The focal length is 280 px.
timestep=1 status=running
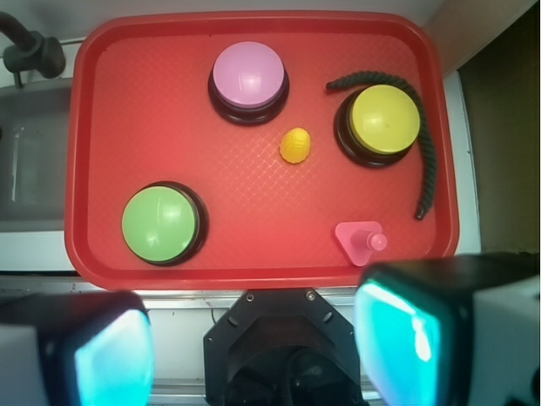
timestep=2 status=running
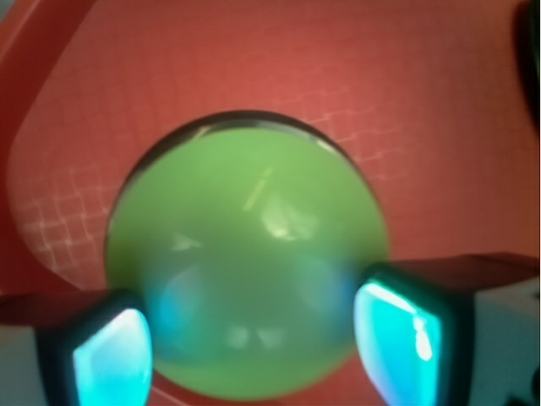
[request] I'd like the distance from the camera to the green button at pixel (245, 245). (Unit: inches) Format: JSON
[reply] {"result_in": 2.5}
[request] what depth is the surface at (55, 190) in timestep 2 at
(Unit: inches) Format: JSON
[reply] {"result_in": 3.6}
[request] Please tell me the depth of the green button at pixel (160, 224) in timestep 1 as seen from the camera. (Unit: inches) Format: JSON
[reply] {"result_in": 9.9}
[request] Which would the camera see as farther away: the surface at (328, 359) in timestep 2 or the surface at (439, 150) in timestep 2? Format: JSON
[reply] {"result": "surface at (439, 150) in timestep 2"}
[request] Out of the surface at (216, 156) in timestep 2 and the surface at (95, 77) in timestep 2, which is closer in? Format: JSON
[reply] {"result": "surface at (216, 156) in timestep 2"}
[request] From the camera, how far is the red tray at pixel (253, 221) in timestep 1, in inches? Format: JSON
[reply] {"result_in": 11.3}
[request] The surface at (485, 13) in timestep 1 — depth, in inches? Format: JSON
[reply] {"result_in": 8.9}
